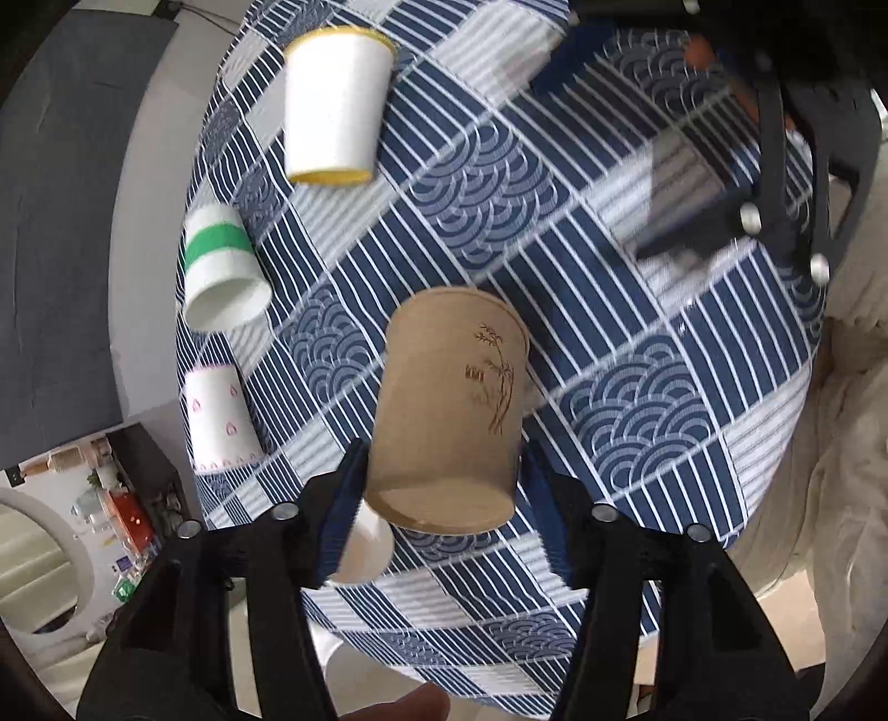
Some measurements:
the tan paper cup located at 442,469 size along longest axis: 9 centimeters
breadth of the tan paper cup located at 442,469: 5 centimeters
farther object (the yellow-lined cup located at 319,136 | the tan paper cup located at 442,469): the yellow-lined cup
